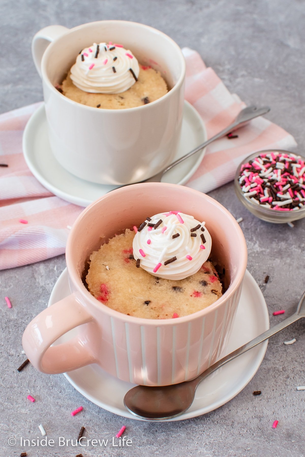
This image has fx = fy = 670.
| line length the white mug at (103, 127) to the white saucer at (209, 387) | 18.4 centimetres |
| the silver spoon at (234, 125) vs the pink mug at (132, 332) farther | the silver spoon |
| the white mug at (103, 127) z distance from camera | 45.4 centimetres |
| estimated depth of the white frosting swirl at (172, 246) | 40.2 centimetres |
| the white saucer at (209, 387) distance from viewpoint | 40.1 centimetres |
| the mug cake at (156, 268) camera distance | 39.9 centimetres |
